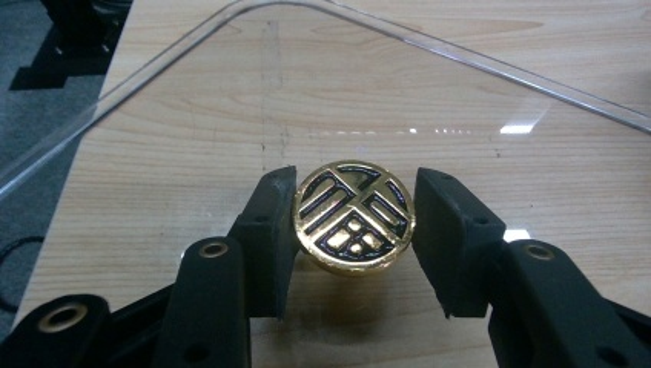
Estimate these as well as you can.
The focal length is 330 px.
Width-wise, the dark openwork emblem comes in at three centimetres.
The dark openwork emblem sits nine centimetres from the camera.
